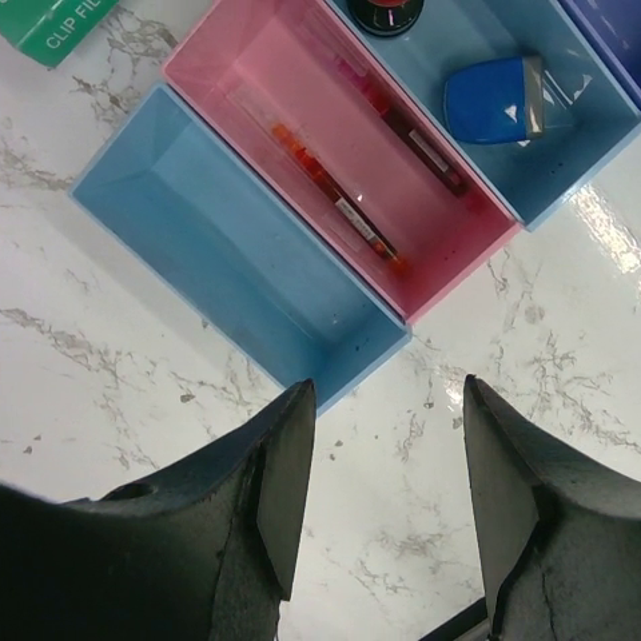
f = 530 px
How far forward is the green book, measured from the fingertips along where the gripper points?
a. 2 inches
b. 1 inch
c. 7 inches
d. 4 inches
c. 7 inches
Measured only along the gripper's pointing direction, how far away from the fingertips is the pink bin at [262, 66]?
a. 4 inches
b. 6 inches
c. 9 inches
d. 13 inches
c. 9 inches
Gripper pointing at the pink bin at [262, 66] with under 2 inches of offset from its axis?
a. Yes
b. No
b. No
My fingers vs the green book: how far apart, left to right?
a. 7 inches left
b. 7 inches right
a. 7 inches left
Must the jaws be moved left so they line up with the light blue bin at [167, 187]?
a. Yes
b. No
a. Yes
